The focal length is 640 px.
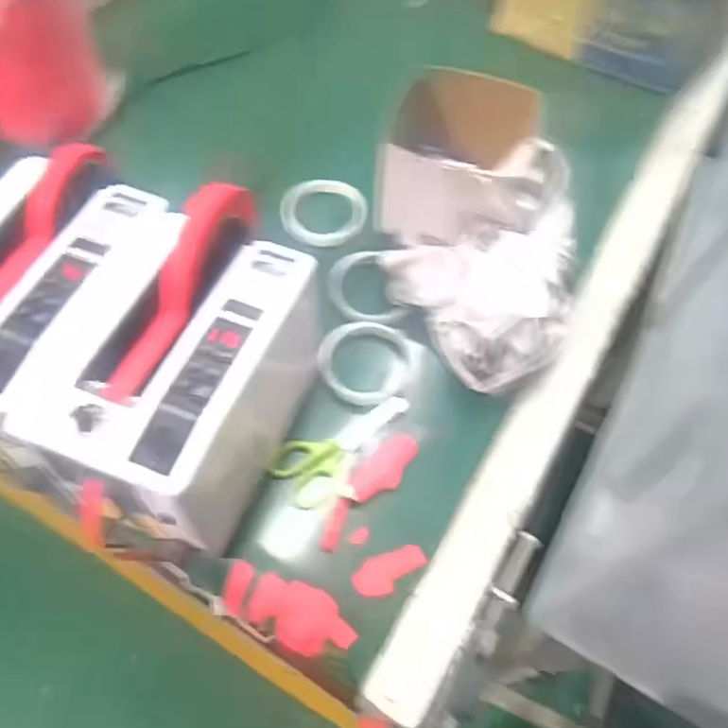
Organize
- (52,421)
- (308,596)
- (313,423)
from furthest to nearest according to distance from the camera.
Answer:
(313,423), (308,596), (52,421)

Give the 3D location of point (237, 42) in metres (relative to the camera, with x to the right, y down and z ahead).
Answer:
(-0.183, -0.468, 0.935)

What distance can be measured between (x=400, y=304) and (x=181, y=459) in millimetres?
287

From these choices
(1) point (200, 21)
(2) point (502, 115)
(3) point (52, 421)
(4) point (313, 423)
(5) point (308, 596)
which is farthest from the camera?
(1) point (200, 21)

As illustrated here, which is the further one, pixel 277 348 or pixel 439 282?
pixel 439 282

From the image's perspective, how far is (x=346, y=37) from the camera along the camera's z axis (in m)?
0.959

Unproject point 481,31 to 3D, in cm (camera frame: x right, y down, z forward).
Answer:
(16.9, -47.6, 92.2)

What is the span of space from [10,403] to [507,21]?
0.805 metres

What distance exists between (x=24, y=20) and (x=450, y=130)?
44.5 cm

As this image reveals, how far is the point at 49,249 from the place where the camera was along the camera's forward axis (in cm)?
49.5

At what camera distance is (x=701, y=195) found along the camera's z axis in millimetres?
745

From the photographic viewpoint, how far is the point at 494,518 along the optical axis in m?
0.535

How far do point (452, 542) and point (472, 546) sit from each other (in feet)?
0.054

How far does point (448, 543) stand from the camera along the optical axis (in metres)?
0.531

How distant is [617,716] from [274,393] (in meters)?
0.890

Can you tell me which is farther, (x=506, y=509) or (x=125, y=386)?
(x=506, y=509)

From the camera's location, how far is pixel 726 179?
72.9 cm

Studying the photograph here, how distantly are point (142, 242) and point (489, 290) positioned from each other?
11.65 inches

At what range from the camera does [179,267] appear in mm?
476

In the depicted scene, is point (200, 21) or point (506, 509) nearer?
point (506, 509)

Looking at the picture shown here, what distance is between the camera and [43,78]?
688mm

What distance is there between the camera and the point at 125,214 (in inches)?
20.31

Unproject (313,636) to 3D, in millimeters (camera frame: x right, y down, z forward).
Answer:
(-39, 213, 501)
